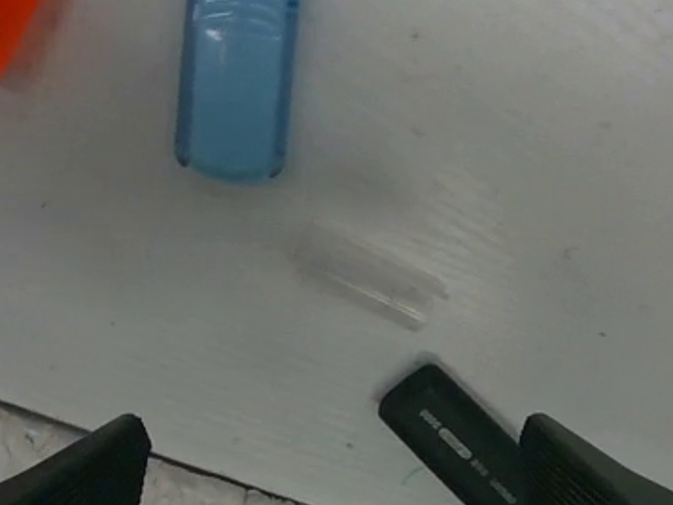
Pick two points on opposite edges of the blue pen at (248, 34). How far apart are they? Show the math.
Actual span ~ 2.4 cm
Opposite edges: (186, 29), (295, 38)
Apparent span = sqrt((295 - 186)**2 + (38 - 29)**2) = 109 px
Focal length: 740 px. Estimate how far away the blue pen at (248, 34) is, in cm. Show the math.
Depth = focal length * actual span / apparent span = 740 * 2.4 / 109 = 16.3 cm
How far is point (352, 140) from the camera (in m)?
0.190
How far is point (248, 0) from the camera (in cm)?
16.0
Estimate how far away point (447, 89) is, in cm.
18.7
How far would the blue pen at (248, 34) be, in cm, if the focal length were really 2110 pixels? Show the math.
Depth = focal length * actual span / apparent span = 2110 * 2.4 / 109 = 46.5 cm
